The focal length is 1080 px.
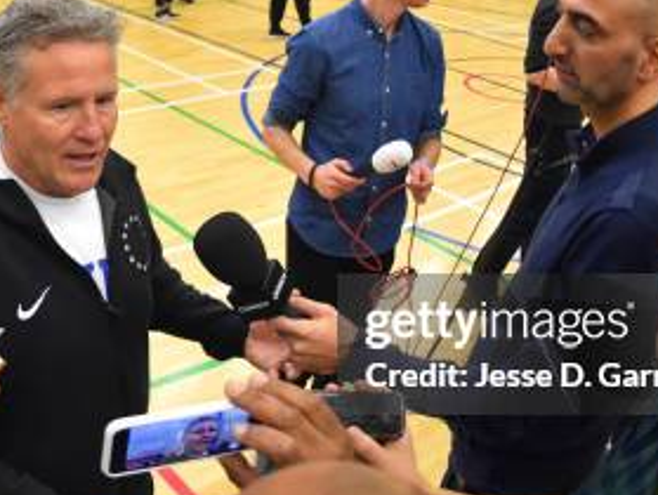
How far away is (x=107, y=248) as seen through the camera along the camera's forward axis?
2.51 meters

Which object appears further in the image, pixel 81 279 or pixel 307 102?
pixel 307 102

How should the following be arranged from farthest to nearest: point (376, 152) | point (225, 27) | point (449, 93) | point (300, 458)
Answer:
point (225, 27) → point (449, 93) → point (376, 152) → point (300, 458)

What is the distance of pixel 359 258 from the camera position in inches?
170

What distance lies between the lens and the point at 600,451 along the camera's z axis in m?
2.79

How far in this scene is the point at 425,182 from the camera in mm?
4165

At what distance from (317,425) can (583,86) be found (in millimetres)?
1422

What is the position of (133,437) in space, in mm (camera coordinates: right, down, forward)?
(-356, 344, 1973)

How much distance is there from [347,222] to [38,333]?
216 cm

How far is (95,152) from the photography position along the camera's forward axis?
240cm

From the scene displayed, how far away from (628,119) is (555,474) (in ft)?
2.91

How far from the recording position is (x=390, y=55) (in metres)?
4.26

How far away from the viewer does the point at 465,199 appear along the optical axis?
27.9ft

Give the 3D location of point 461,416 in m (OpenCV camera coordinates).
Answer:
(0.32, 0.41, 2.74)

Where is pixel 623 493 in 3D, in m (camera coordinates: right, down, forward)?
(0.46, 0.38, 1.81)

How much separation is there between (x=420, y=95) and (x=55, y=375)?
2369 millimetres

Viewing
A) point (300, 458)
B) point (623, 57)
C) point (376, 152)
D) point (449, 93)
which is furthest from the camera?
point (449, 93)

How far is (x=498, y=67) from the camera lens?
13.3 meters

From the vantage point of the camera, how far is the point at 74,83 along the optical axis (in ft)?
7.74

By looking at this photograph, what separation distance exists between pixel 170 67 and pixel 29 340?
10.3 metres

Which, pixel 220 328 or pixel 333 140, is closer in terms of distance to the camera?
pixel 220 328

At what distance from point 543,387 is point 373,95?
1.87 meters

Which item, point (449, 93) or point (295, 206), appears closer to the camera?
point (295, 206)
